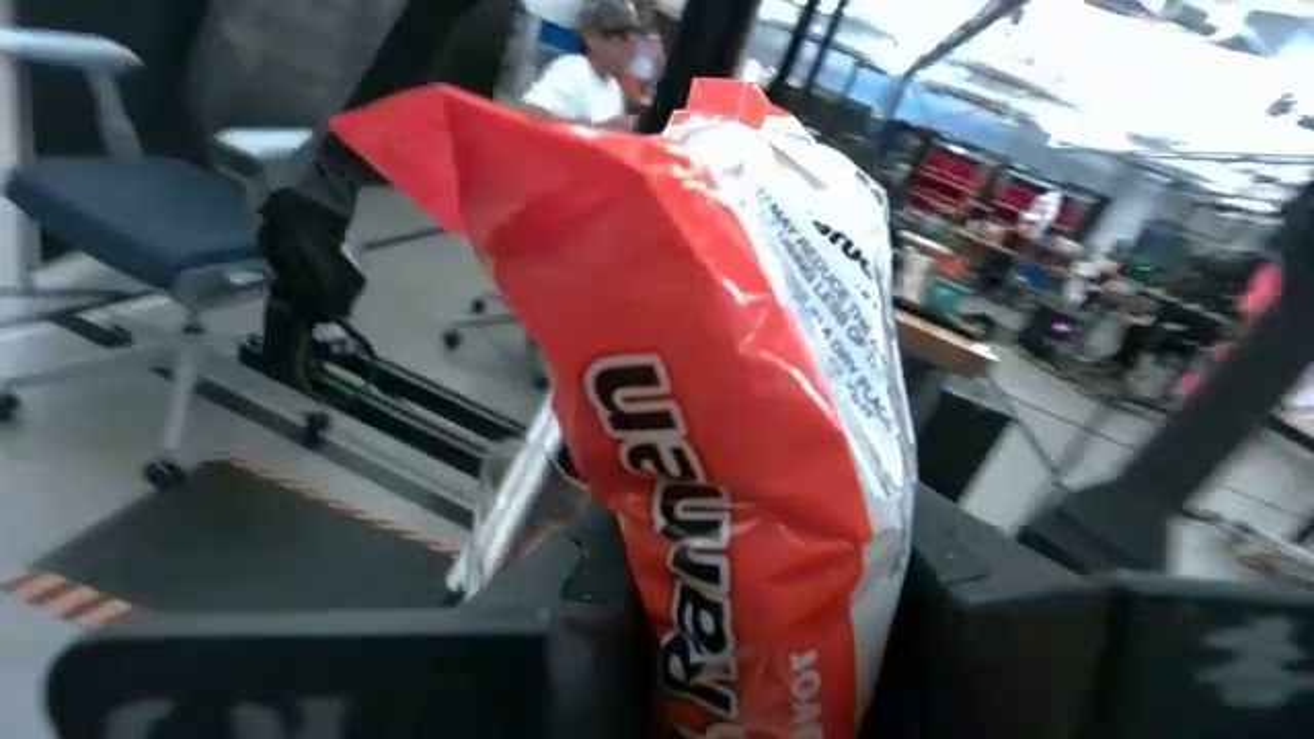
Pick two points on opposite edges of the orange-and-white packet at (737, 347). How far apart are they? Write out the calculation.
Real span ≈ 4.2 cm
Endpoints: (566, 443), (889, 264)
Span in pixels = √((889 − 566)² + (443 − 264)²) = 369 px
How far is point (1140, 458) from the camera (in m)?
0.425
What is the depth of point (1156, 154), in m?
3.779
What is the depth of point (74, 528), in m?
1.350
